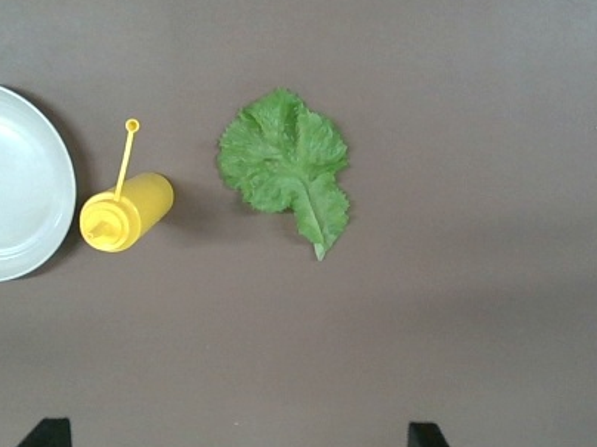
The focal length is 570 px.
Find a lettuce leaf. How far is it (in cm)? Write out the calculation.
Position in the image: (284, 152)
Opposite edges: (235, 119), (347, 208)
Apparent size = √((347 − 235)² + (208 − 119)²) = 143 px
Actual size ≈ 14.1 cm
Distance = focal length × actual size ÷ apparent size = 570 × 14.1 ÷ 143 = 56.2 cm
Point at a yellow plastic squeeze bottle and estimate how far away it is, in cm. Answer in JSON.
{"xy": [120, 214], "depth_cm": 42.9}
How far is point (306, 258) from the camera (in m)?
0.60
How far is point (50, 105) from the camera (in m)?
0.56
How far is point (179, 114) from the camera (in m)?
0.56
